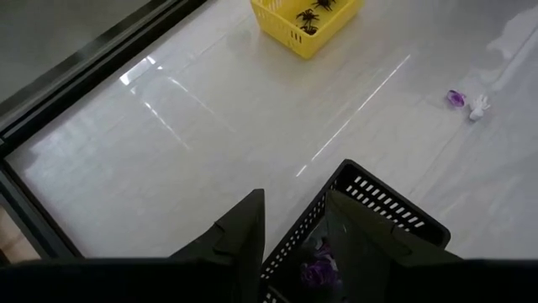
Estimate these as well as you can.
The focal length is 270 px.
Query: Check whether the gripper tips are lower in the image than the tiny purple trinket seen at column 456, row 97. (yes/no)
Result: yes
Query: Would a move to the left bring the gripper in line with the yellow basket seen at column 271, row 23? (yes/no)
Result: yes
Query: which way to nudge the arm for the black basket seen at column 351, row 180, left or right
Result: right
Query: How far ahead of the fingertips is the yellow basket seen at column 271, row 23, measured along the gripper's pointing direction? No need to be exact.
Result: 29 centimeters
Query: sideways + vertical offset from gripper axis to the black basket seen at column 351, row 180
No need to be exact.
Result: 7 centimeters right / 6 centimeters down
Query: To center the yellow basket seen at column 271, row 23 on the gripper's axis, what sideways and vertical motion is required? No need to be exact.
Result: 1 centimeter to the left, 9 centimeters up
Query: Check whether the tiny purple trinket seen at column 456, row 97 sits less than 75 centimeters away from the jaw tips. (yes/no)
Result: yes
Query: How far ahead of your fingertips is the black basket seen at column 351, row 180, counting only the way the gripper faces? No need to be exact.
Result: 15 centimeters
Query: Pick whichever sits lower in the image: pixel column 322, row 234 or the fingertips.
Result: pixel column 322, row 234
